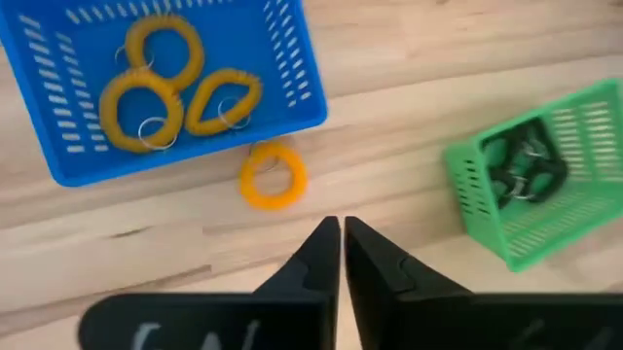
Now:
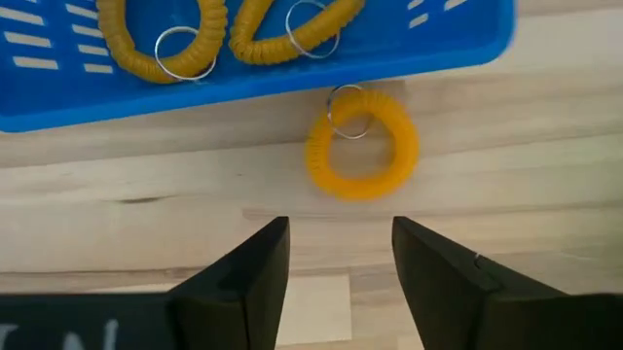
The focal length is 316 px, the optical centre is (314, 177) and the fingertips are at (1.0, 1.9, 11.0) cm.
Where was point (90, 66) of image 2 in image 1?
[97, 147]
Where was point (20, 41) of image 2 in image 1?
[68, 138]
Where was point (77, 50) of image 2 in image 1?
[91, 138]
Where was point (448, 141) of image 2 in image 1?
[323, 166]
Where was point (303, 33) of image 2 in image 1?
[228, 115]
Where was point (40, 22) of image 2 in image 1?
[73, 125]
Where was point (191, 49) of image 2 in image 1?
[161, 130]
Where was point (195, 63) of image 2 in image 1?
[164, 138]
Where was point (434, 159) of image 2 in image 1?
[317, 178]
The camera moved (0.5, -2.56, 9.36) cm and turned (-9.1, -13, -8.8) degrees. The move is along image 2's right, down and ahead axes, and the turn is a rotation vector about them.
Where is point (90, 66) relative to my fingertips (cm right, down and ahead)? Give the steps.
Match in image 1: (97, 147)
Lens distortion: small
With the camera's turn undone = (97, 147) rotated by (9.1, 13, 8.8) degrees = (194, 76)
Disparity in x = 194 − 90 = 104 px
Pixels from centre = 194 − 314 = -120 px
Depth = (focal length × move right − pixels from centre × move ahead) / disparity = (316 × 0.5 − (-120) × 9.36) / 104 = (158 − (-1123.2)) / 104 = 1281.2 / 104 = 12.3 cm
Right of the camera = (x − centre x) × depth / focal length = (90 − 314) × 12.3 / 316 = -8.7 cm
Down from the camera = (y − centre y) × depth / focal length = (66 − 177) × 12.3 / 316 = -4.3 cm
Offset = (right, down, depth) − fingertips = (-8.7, -4.3, 12.3) − (1.0, 1.9, 11.0) = (-9.7, -6.2, 1.3) cm
Would the fingertips close on that exact spot? no
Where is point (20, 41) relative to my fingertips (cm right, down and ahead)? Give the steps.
Match in image 1: (68, 138)
Lens distortion: small
With the camera's turn undone = (68, 138) rotated by (9.1, 13, 8.8) degrees = (172, 65)
Disparity in x = 172 − 20 = 152 px
Pixels from centre = 172 − 314 = -142 px
Depth = (focal length × move right − pixels from centre × move ahead) / disparity = (316 × 0.5 − (-142) × 9.36) / 152 = (158 − (-1329.12)) / 152 = 1487.12 / 152 = 9.8 cm
Right of the camera = (x − centre x) × depth / focal length = (20 − 314) × 9.8 / 316 = -9.1 cm
Down from the camera = (y − centre y) × depth / focal length = (41 − 177) × 9.8 / 316 = -4.2 cm
Offset = (right, down, depth) − fingertips = (-9.1, -4.2, 9.8) − (1.0, 1.9, 11.0) = (-10.1, -6.1, -1.2) cm
Would the fingertips close on that exact spot? no
